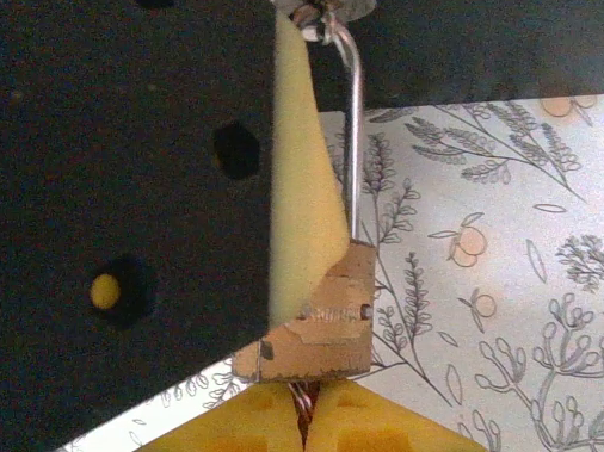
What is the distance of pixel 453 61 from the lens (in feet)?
0.434

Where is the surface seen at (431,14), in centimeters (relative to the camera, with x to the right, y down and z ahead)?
(3.1, -5.0, 11.0)

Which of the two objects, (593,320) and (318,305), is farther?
(593,320)

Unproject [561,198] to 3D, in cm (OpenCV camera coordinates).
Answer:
(8.6, -0.9, 15.4)

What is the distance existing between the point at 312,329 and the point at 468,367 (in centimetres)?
7.8

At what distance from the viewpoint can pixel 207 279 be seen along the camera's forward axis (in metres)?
0.043

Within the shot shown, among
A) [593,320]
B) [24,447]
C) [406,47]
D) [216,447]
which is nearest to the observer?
[24,447]

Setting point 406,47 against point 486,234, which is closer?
point 406,47

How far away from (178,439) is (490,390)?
103mm

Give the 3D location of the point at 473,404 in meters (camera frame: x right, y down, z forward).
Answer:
(0.051, 0.053, 0.137)

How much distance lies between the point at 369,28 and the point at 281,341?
3.01 inches

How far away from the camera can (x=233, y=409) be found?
78 millimetres

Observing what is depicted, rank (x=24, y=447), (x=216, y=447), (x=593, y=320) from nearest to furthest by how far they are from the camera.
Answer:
(x=24, y=447) < (x=216, y=447) < (x=593, y=320)

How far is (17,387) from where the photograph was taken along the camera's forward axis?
0.031m

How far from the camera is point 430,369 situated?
13.8 cm

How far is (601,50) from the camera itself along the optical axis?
0.135 metres

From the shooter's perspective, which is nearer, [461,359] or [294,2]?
[294,2]

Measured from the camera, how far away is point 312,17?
0.305ft

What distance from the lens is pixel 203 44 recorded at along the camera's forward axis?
0.144 ft

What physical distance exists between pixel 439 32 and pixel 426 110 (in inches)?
1.59

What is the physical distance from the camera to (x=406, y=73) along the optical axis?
13.5cm

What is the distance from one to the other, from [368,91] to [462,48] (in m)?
0.029
